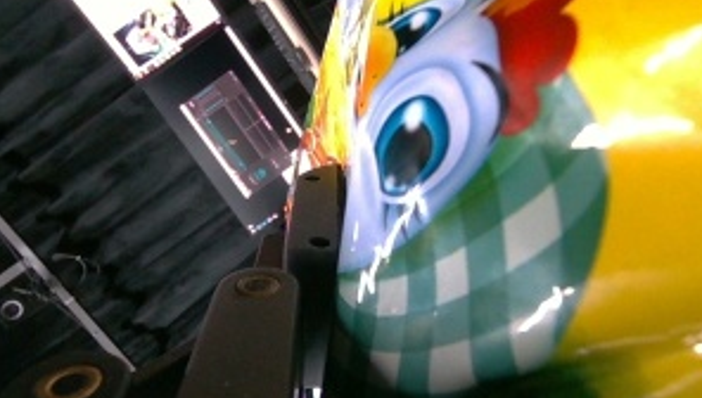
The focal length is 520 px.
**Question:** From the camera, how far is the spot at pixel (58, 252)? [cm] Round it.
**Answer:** 209cm from the camera.

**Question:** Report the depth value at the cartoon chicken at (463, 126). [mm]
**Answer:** I'd estimate 68mm.

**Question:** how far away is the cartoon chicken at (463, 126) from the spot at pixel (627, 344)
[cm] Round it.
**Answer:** That's roughly 3cm.

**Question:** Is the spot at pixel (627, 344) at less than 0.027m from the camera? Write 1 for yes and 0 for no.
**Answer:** 0

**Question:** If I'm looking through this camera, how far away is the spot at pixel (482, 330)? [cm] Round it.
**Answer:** Approximately 6cm.

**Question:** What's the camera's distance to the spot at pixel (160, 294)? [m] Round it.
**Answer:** Its depth is about 2.19m.

